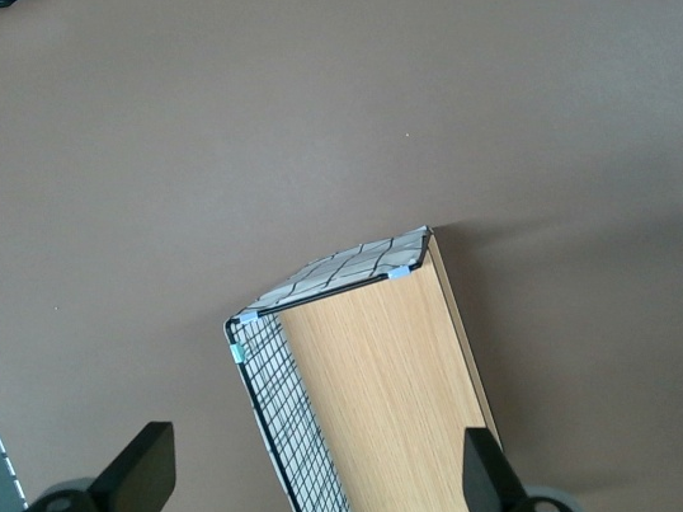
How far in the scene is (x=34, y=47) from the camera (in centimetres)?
63.8

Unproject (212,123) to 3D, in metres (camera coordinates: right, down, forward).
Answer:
(-0.156, -0.160, 0.605)

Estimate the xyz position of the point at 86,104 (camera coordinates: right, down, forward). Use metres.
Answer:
(-0.324, -0.192, 0.635)

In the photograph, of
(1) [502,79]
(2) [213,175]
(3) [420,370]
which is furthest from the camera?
(2) [213,175]

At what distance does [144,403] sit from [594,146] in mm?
648

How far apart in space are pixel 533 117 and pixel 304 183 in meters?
0.269

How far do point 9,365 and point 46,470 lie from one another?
0.166 m

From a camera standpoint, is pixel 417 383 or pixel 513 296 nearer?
pixel 417 383

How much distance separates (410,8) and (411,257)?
1.014 ft

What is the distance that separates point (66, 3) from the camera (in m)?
0.623

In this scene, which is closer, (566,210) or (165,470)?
(165,470)

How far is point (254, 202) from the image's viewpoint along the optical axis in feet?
1.994

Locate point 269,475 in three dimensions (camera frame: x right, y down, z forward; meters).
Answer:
(-0.097, 0.298, 0.659)

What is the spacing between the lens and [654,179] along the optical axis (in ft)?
1.711

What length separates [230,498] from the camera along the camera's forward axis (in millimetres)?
674

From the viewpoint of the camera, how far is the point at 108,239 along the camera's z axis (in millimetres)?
651

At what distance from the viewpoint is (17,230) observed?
0.675m

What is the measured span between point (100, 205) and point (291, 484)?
17.37 inches

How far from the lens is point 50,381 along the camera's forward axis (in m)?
0.694

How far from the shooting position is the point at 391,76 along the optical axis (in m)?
0.559

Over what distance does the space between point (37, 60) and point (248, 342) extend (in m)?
0.496

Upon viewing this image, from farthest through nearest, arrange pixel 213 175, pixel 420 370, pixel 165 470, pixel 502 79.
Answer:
pixel 213 175 > pixel 502 79 > pixel 420 370 > pixel 165 470

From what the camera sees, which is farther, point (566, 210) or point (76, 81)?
point (76, 81)
